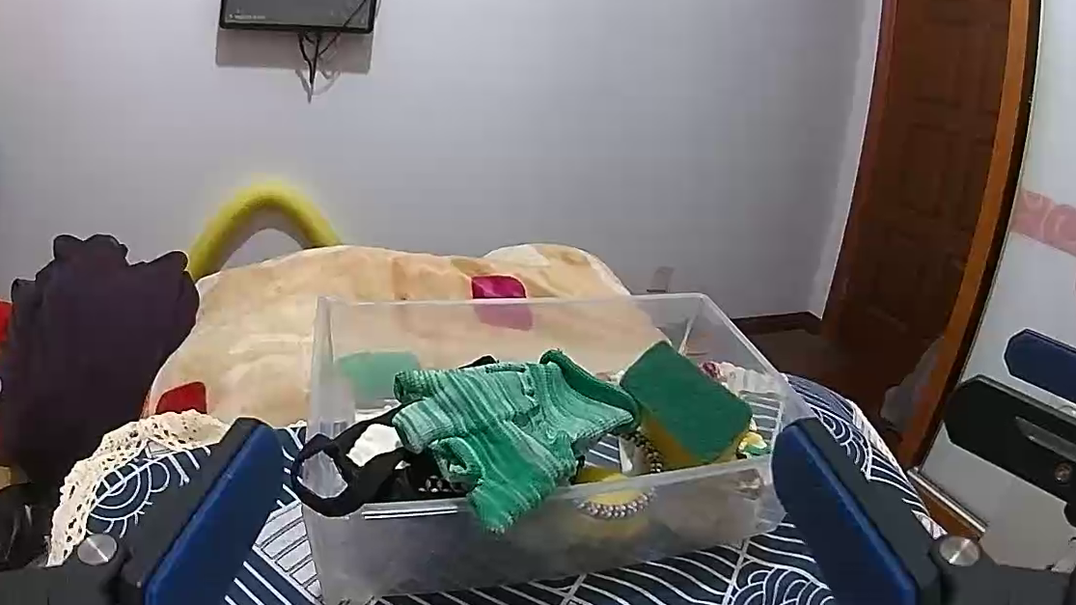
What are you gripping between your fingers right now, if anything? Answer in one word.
Nothing
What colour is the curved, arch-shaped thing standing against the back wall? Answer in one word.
Yellow
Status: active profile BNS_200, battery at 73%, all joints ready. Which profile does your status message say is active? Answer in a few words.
Profile BNS_200
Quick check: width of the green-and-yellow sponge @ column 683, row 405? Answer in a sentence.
The width of the green-and-yellow sponge @ column 683, row 405 is 0.04 m.
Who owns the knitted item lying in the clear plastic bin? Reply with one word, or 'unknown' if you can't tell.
Unknown
